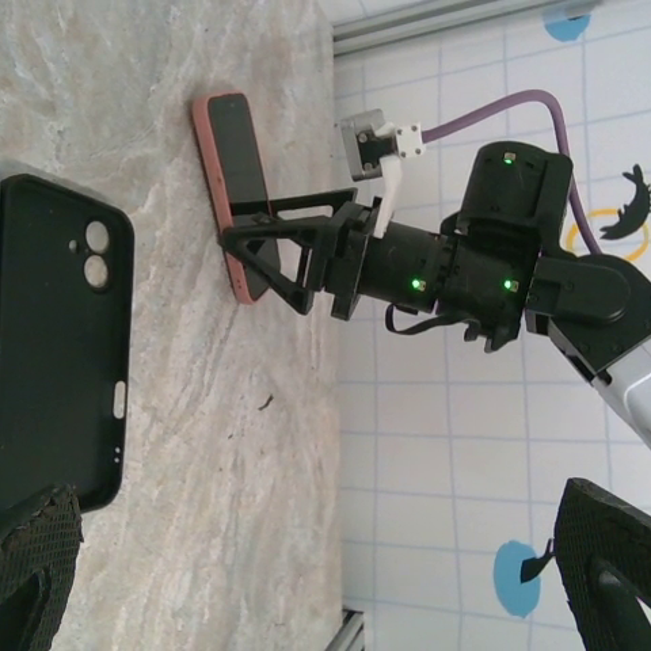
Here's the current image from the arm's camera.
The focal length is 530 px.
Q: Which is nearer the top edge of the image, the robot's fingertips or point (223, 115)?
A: Point (223, 115) is closer to the top edge than the robot's fingertips.
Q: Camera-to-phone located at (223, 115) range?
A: It's 0.366 meters away.
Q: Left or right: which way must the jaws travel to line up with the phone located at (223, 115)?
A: From what I can see, left.
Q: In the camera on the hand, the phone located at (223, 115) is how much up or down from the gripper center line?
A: Just 0.035 meters up.
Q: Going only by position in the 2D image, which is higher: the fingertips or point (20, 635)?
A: The fingertips are higher in the 2D image.
